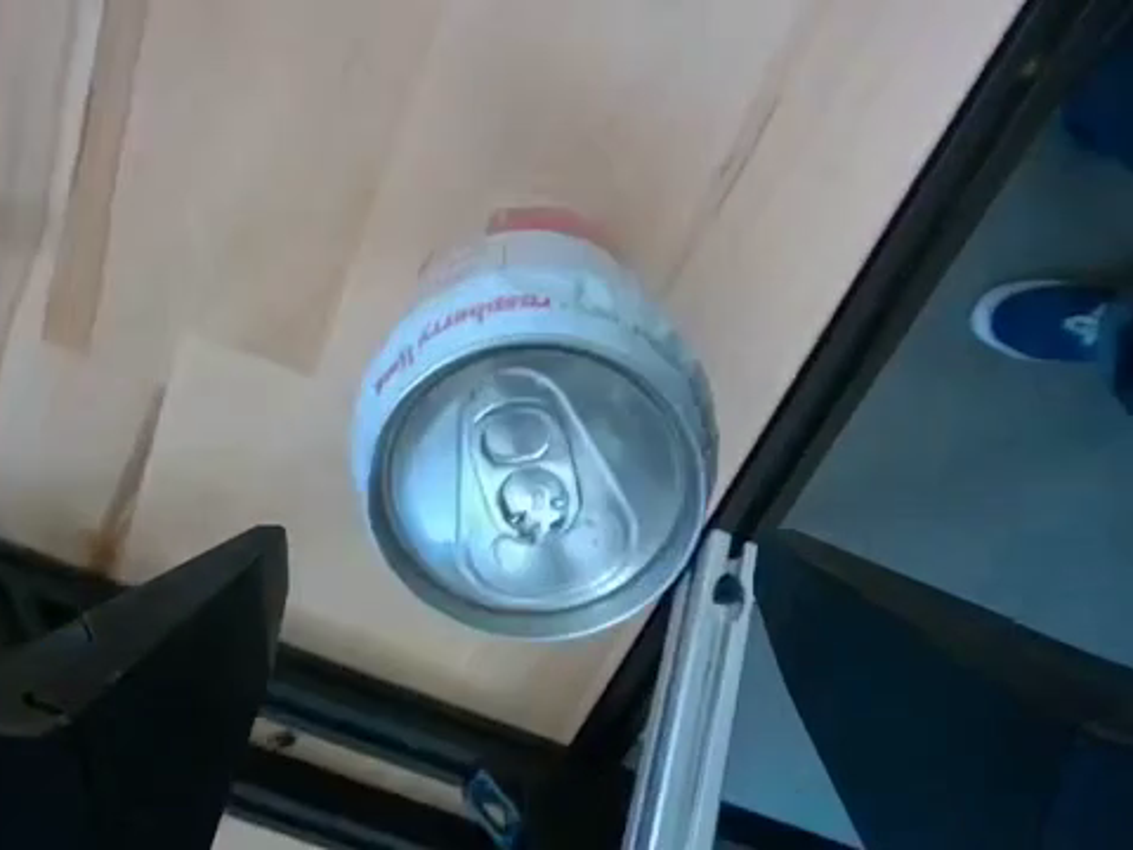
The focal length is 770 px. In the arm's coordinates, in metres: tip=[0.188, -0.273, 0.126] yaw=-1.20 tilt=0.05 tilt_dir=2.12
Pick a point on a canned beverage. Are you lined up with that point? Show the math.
Canned beverage: pixel (532, 435)
Spot straight below the gripper: (528, 521)
Offset right in the picture ~ 0.000 m
Offset up in the picture ~ 0.014 m
Picture right, in the arm's axes = (cos(yaw), sin(yaw)) = (cos(-1.20), sin(-1.20)) = (0.362, -0.932)
Picture up, in the arm's axes = (-sin(yaw), cos(yaw)) = (0.932, 0.362)
Move = offset right * picture right + offset up * picture up = 0.000 * (0.362, -0.932) + 0.014 * (0.932, 0.362) = (0.013, 0.005) m
New position = tip + move = (0.188, -0.273) + (0.013, 0.005) = (0.201, -0.268) m
Distance to move = sqrt(0.013**2 + 0.005**2) = 0.014 m
Lined up (within 0.02 m)? 0.014 < 0.02, so yes
